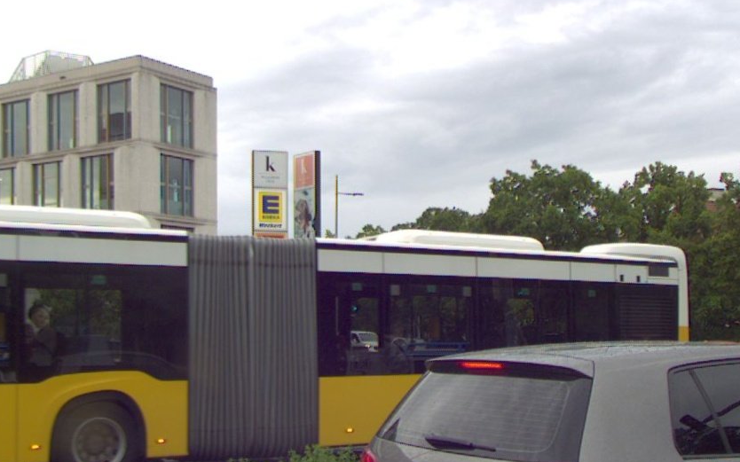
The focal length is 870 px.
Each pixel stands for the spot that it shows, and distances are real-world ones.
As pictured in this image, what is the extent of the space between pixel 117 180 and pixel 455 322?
40160 millimetres

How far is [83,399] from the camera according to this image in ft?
30.9

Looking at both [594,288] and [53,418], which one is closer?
[53,418]

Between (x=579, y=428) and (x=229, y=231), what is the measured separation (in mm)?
7909

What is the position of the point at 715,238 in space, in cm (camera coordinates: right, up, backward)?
(2263, -60, -5852)

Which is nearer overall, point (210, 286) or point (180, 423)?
point (180, 423)

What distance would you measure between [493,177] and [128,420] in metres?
58.8

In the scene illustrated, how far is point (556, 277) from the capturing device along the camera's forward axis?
42.6 ft

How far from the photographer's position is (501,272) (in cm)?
1244

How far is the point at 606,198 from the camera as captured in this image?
63330mm

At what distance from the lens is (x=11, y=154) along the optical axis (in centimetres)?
5428

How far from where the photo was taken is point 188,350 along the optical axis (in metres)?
12.1

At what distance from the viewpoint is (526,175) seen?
65.1 meters

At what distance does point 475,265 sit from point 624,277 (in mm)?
2943

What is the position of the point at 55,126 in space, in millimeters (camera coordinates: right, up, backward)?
(-19136, 6026, -53109)

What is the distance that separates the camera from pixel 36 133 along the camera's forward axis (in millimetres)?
53175

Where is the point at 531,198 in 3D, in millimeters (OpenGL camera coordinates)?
(11389, 2151, -62915)

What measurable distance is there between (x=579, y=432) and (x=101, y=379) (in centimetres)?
745

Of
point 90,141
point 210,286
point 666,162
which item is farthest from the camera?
point 666,162

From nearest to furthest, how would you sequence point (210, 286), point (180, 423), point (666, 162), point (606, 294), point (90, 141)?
point (180, 423)
point (210, 286)
point (606, 294)
point (90, 141)
point (666, 162)

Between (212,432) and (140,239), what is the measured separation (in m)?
2.32

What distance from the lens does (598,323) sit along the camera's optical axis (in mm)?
14038
